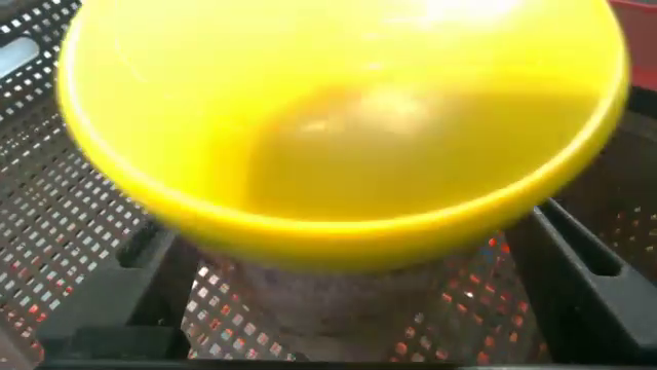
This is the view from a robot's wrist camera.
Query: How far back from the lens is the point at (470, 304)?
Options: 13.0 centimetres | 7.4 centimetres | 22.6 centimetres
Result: 22.6 centimetres
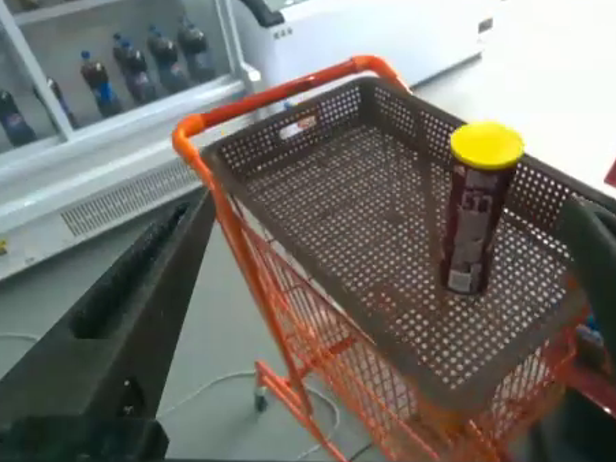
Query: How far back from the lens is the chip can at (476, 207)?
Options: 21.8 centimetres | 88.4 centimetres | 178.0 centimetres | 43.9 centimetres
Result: 43.9 centimetres
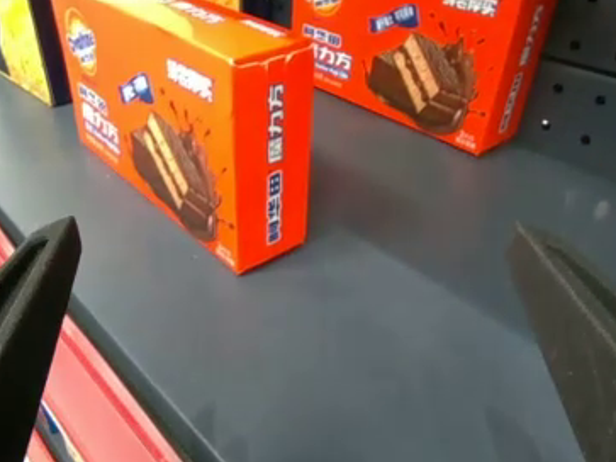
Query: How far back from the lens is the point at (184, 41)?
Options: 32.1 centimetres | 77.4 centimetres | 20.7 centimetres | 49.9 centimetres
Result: 20.7 centimetres
